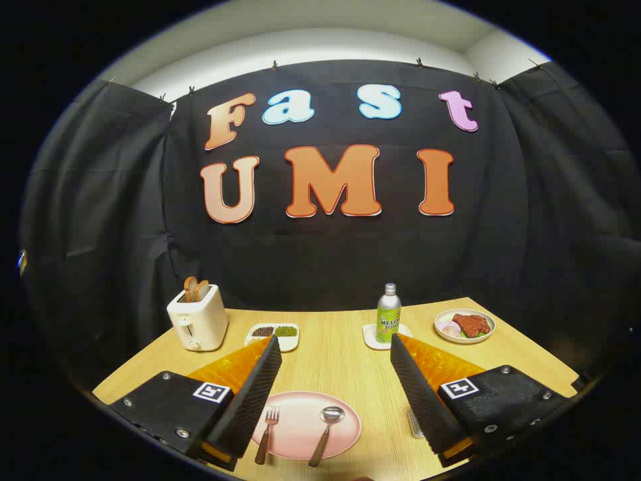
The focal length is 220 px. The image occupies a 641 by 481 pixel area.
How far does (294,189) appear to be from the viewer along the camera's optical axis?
80.4 cm

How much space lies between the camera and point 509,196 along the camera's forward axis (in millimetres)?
686

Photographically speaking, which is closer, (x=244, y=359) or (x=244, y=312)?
(x=244, y=359)

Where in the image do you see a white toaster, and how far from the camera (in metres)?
[197, 319], 0.459 metres

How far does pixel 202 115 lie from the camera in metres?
0.802

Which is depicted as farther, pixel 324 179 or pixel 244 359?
pixel 324 179

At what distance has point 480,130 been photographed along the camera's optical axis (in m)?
0.664

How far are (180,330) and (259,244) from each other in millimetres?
500

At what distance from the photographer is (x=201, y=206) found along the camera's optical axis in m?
0.867

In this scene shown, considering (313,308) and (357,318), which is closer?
(357,318)

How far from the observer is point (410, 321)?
0.612m

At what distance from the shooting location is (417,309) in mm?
685

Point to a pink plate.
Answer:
[302,417]

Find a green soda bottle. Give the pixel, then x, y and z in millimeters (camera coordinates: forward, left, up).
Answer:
(388, 315), at (487, -166, -210)

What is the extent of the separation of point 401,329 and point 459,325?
177 mm

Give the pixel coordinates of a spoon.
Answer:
(325, 433)

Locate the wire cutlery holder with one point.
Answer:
(414, 423)

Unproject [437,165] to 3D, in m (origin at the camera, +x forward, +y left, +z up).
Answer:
(0.729, -0.456, 0.348)

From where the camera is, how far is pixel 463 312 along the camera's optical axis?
0.560m

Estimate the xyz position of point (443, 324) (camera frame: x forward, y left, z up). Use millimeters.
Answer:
(525, -357, -281)

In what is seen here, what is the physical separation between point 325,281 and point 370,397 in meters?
0.563

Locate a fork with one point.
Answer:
(267, 433)

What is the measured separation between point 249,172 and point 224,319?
64.1cm
